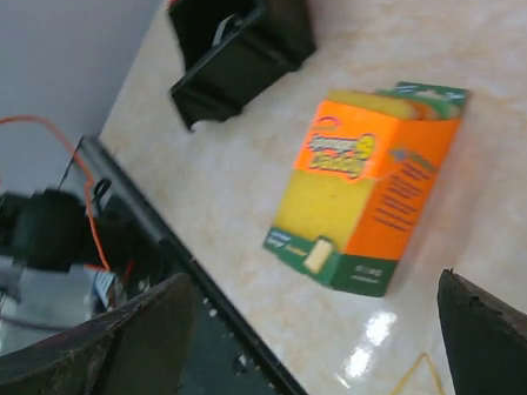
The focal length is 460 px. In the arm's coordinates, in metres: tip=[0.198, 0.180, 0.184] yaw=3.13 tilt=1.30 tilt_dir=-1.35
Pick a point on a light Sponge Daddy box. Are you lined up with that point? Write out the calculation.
Light Sponge Daddy box: pixel (368, 161)
Where the gripper would land if it went straight down: (499, 332)
Offset right in the picture ≈ -0.045 m
Offset up in the picture ≈ 0.100 m
Picture right, in the arm's axes = (cos(yaw), sin(yaw)) = (cos(3.13), sin(3.13)) = (-1.000, 0.012)
Picture up, in the arm's axes = (-sin(yaw), cos(yaw)) = (-0.012, -1.000)
Move = offset right * picture right + offset up * picture up = -0.045 * (-1.000, 0.012) + 0.100 * (-0.012, -1.000) = (0.044, -0.101) m
Target = tip + move = (0.198, 0.180) + (0.044, -0.101) = (0.242, 0.079) m
Distance to move = sqrt(0.044^2 + (-0.101)^2) = 0.110 m
Lined up (within 0.02 m)? 0.110 >= 0.02, so no
